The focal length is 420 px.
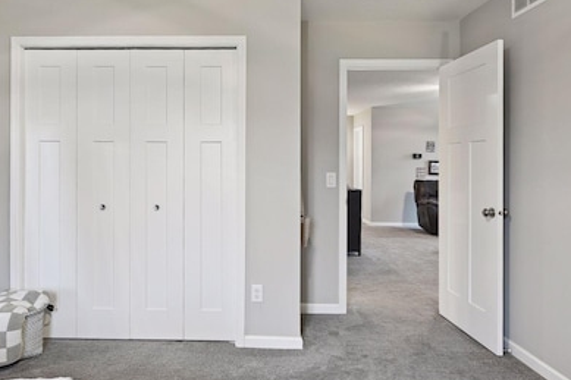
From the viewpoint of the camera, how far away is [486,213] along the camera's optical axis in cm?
296

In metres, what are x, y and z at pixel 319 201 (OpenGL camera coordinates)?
(0.26, -0.09, -3.59)

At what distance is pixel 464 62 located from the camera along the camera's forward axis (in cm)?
317

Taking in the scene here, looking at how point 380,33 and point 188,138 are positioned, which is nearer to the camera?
point 188,138

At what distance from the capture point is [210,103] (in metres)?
2.81

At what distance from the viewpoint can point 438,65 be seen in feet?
12.0

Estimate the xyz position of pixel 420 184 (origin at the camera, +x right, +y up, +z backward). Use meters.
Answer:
(2.49, 0.13, -8.34)

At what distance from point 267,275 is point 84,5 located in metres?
2.20

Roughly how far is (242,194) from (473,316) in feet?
6.00

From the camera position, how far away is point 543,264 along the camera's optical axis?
266 centimetres

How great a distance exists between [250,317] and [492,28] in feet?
8.60

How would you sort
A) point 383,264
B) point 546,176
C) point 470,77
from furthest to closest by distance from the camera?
point 383,264, point 470,77, point 546,176

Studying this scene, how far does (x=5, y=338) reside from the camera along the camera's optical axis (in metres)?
2.27

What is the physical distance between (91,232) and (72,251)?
0.19m

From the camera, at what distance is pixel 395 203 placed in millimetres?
9100

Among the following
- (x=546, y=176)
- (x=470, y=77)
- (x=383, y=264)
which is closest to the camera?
(x=546, y=176)

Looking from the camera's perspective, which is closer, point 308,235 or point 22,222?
point 22,222

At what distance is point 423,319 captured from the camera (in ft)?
11.6

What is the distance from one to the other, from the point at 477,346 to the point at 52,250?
2.95m

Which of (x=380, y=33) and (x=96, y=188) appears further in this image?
(x=380, y=33)

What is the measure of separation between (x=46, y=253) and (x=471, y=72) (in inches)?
127

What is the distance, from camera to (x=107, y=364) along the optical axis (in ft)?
8.09

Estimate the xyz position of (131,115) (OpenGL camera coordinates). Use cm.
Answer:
(-106, 51, -276)
